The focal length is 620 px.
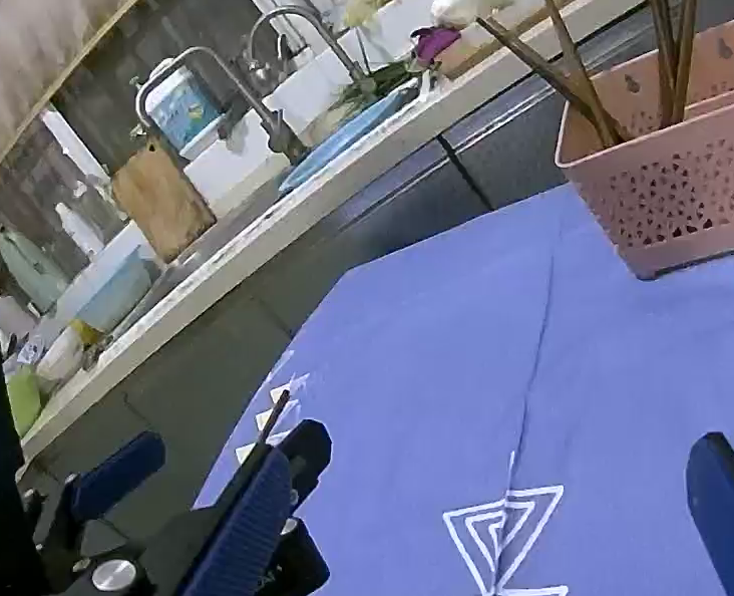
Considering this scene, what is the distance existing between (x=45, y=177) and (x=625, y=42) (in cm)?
151.0

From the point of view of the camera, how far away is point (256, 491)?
0.353 ft

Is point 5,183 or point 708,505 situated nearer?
point 708,505

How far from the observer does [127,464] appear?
0.260m

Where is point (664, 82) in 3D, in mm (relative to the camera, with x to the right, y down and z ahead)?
(196, -147, 363)

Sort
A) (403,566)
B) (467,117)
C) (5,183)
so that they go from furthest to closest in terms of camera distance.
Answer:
(5,183), (467,117), (403,566)

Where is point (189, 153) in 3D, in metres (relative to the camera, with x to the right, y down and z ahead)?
(-0.437, -0.341, 1.419)

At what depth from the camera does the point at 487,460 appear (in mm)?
380

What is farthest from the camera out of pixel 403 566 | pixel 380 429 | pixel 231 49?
pixel 231 49

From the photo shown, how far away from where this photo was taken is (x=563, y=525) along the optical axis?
0.303 m

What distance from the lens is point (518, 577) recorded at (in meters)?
0.298

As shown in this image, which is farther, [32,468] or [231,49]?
[231,49]

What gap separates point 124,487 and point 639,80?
1.336ft

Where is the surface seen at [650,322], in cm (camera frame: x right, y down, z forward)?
(18.0, 1.6, 36.5)

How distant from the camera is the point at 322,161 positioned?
94.6 cm

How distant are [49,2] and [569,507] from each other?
1.650m

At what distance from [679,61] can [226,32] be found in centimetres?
126.1

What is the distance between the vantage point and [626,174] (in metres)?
0.349

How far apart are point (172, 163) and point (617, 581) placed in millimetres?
1378

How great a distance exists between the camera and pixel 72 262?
5.431 feet

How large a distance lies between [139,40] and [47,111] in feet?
1.105

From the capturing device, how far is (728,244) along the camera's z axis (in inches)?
13.57

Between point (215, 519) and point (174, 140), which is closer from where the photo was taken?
point (215, 519)
